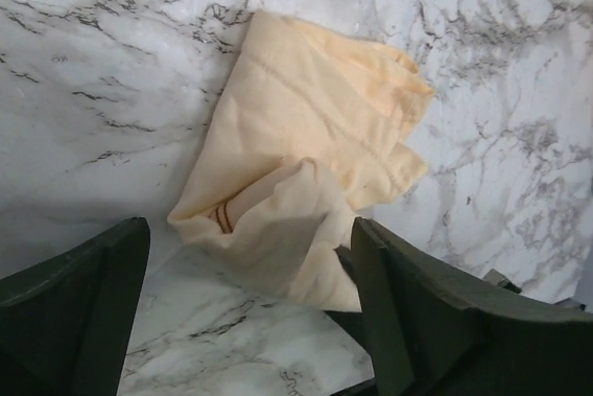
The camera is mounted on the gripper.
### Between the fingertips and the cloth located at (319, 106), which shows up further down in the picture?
the fingertips

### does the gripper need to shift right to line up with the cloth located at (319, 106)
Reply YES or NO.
YES

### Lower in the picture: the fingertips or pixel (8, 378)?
pixel (8, 378)

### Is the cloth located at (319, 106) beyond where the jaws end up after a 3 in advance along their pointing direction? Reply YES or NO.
NO

